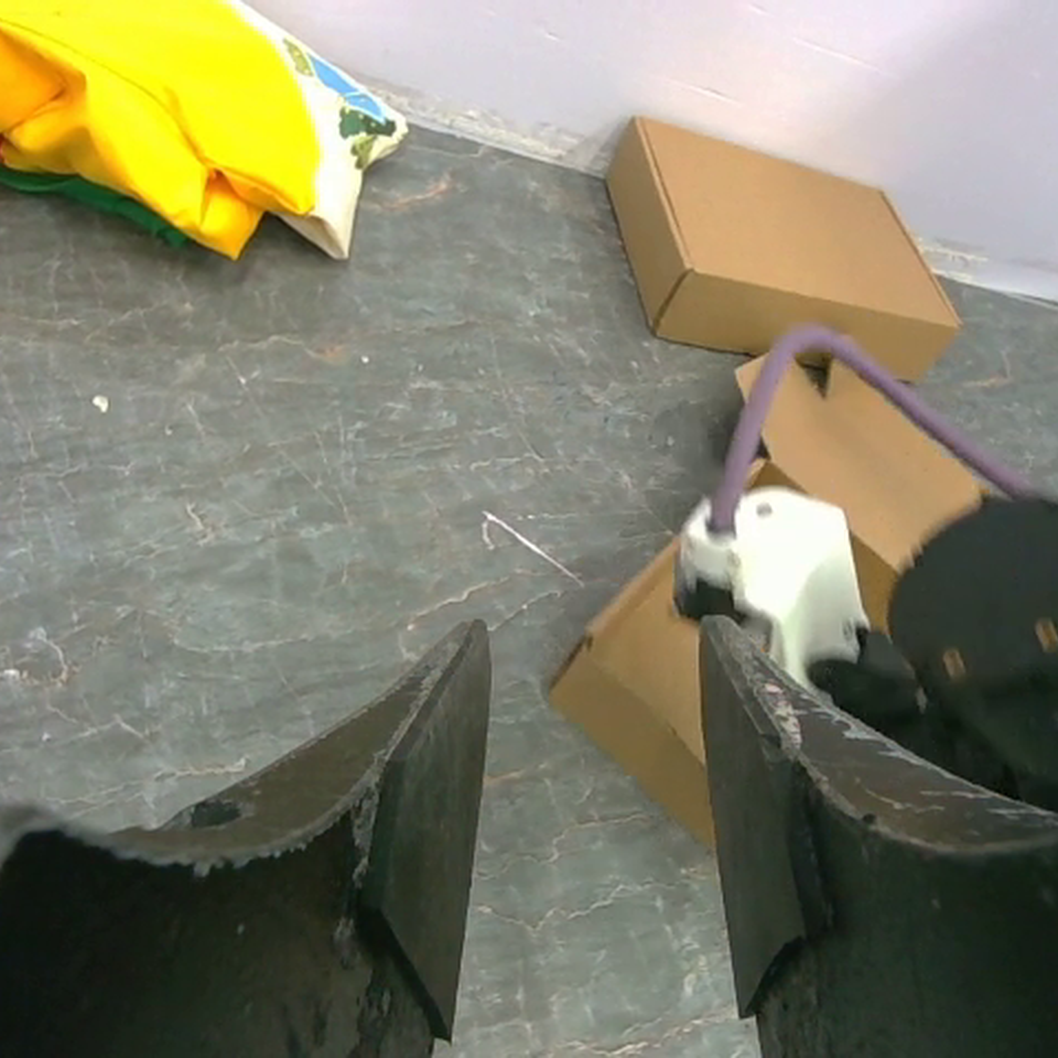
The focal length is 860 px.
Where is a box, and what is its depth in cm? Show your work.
Location: (748, 243)
Edges: (617, 216), (958, 321)
Size in the image = √((958 − 617)² + (321 − 216)²) = 357 px
Real size ≈ 28.8 cm
Distance from the camera = focal length × real size / size in the image = 860 × 28.8 / 357 = 69.4 cm
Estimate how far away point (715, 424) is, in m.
0.603
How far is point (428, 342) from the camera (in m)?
0.540
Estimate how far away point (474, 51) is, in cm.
63.8
